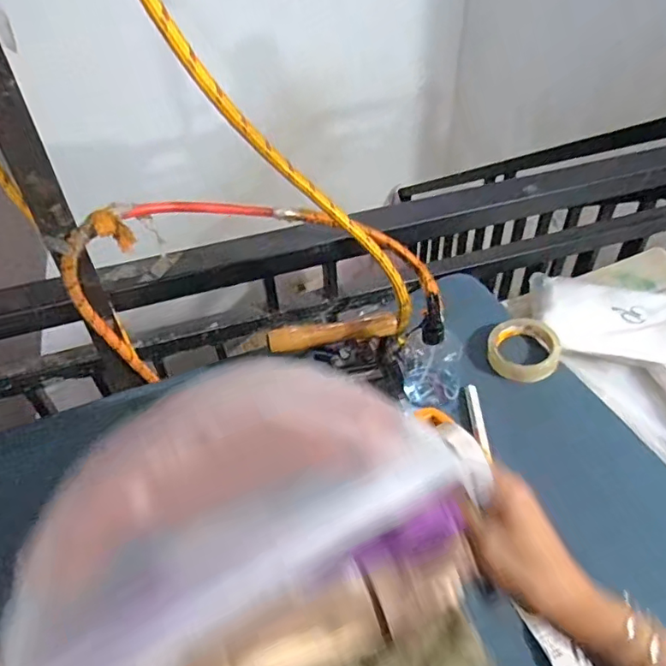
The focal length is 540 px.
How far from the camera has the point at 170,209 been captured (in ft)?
2.171

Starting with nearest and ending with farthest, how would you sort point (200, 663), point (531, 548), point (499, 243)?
point (200, 663) → point (531, 548) → point (499, 243)

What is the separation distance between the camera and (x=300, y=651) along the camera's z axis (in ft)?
1.011

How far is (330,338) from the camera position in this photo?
2.366 feet

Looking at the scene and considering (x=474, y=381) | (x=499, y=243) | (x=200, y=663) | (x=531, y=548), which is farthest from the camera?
(x=499, y=243)

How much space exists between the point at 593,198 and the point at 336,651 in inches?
51.09

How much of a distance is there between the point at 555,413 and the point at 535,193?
0.946m

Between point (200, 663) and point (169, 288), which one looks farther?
point (169, 288)

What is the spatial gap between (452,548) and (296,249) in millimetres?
532

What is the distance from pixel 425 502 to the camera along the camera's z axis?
34.0cm

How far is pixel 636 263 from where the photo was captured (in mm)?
1018

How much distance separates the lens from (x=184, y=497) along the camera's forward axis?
12.37 inches

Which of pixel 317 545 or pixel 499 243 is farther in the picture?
pixel 499 243

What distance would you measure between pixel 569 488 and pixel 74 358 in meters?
0.724

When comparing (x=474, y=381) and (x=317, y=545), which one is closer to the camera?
(x=317, y=545)

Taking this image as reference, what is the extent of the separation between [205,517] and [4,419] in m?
0.646

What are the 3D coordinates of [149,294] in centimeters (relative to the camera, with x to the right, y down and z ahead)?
(-26.2, -5.6, 77.3)

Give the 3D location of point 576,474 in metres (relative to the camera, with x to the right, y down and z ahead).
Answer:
(0.315, 0.183, 0.701)

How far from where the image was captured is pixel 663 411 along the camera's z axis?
78.0 cm

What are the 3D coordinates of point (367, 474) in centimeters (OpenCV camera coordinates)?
(2.1, 8.5, 32.6)

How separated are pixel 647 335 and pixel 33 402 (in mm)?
941

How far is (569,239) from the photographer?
1441mm

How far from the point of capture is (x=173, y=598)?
301 millimetres
